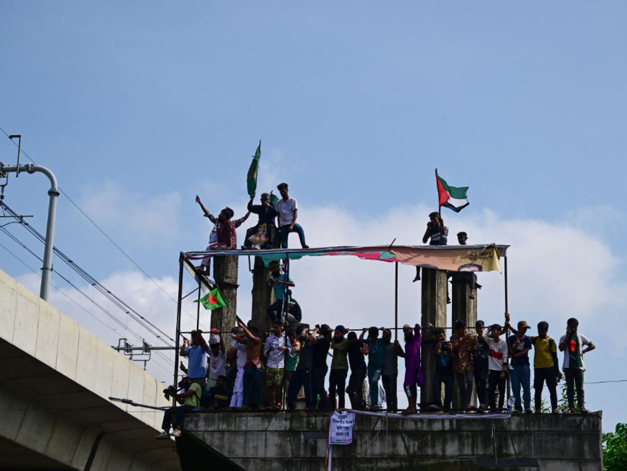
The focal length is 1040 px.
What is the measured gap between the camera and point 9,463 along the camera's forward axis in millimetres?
25815

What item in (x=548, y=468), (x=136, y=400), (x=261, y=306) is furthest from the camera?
(x=136, y=400)

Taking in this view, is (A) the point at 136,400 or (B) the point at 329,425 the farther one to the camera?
(A) the point at 136,400

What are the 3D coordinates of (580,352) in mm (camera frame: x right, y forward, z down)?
(4484, 17436, 1957)

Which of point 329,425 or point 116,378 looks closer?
point 329,425

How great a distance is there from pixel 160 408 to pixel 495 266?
6.82 m

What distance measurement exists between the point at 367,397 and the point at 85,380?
7.29m

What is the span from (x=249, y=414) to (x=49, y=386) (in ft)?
21.3

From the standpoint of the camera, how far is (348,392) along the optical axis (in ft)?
59.9

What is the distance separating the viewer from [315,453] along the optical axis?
1781cm

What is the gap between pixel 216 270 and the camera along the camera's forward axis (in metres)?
21.1

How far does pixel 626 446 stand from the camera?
35.3 metres

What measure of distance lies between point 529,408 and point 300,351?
13.4 feet

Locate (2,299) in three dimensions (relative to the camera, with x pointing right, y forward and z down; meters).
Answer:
(-5.68, 18.99, 1.16)

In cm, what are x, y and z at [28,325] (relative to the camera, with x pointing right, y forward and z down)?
(-551, 2003, 173)

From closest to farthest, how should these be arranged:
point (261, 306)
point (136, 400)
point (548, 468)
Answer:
point (548, 468) → point (261, 306) → point (136, 400)

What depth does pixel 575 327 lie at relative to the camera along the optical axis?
1753cm

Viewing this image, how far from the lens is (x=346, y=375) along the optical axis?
60.1 feet

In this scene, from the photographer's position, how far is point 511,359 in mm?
17686

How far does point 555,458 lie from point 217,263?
776 centimetres

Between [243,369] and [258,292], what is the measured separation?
3177 mm

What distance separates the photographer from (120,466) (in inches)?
1164

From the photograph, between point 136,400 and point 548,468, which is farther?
point 136,400
